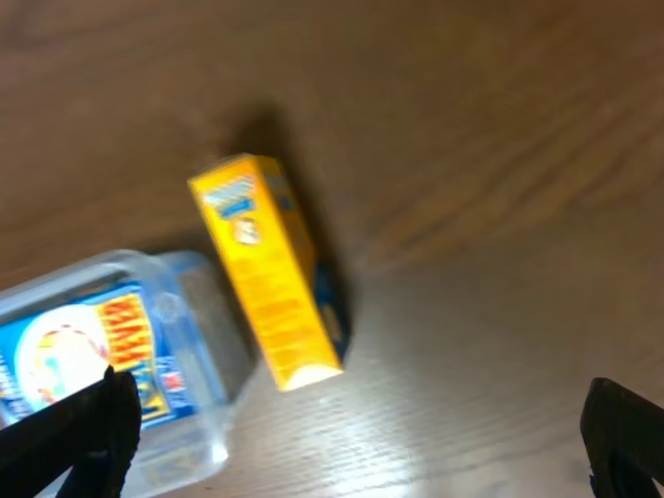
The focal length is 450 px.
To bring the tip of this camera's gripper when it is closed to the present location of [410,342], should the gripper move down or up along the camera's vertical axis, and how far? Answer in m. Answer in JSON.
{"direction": "down", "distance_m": 0.033}

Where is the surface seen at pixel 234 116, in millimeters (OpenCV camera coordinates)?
(-68, -93, 320)

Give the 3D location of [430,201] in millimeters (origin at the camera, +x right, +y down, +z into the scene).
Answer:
(69, -33, 309)

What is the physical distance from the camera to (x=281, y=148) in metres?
0.318

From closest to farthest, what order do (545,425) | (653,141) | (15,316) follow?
(653,141) < (545,425) < (15,316)

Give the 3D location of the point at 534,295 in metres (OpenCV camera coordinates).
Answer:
(0.143, 0.033, 0.308)

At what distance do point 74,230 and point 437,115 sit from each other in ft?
0.916

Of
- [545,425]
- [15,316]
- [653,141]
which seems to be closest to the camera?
[653,141]

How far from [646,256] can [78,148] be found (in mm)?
412

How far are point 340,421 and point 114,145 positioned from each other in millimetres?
263

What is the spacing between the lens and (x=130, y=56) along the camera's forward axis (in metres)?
0.324

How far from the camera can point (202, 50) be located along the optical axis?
12.46 inches

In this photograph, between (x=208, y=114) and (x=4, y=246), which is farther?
(x=4, y=246)

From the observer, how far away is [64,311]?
32.0cm

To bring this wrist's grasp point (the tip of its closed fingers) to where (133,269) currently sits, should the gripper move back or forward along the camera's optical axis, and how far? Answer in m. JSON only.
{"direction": "forward", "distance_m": 0.162}

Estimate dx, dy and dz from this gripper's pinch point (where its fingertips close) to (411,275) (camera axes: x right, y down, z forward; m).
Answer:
(0.051, -0.015, 0.223)

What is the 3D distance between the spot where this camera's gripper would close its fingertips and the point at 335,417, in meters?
0.261

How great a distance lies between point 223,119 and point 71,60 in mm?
118

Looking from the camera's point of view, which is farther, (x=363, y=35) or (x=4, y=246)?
(x=4, y=246)

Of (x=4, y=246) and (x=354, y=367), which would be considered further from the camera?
(x=4, y=246)

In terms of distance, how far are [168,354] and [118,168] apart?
140 mm

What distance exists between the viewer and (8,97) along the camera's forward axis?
339 millimetres

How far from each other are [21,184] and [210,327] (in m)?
0.191

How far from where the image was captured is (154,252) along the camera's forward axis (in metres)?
0.340

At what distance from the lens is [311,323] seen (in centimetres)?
27.1

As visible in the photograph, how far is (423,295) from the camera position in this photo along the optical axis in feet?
1.044

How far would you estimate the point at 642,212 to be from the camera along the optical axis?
0.956ft
